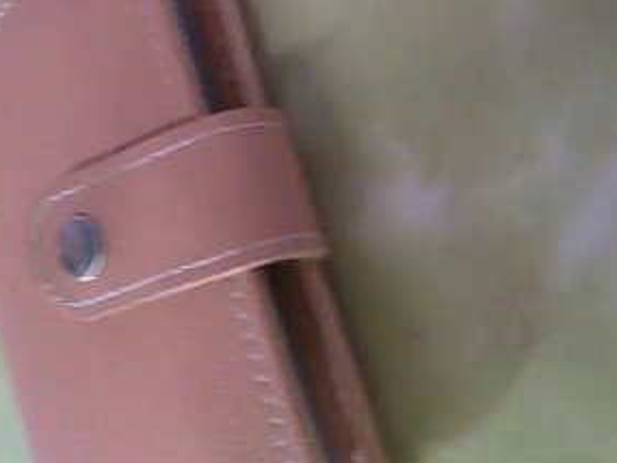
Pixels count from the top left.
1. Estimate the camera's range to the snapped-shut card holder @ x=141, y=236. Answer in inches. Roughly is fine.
The depth is 5 inches.
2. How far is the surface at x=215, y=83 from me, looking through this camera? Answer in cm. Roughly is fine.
Roughly 13 centimetres from the viewpoint.
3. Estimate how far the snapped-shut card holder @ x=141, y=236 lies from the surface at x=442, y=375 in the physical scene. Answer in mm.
Around 47 millimetres, point to point.
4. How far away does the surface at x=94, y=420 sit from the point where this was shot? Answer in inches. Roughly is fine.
Its depth is about 6 inches.
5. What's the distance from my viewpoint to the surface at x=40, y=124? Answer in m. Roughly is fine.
Approximately 0.15 metres.
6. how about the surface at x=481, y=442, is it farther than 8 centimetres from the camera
Yes.
